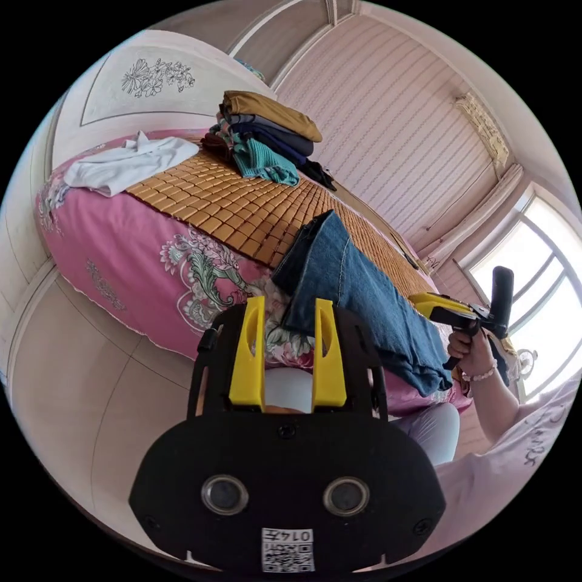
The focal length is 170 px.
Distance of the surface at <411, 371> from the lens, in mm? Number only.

276

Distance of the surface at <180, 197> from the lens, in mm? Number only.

248

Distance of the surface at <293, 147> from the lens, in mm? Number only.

474

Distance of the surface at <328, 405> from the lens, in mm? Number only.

61

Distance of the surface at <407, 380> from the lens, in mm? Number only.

268

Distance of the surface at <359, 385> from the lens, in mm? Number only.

65

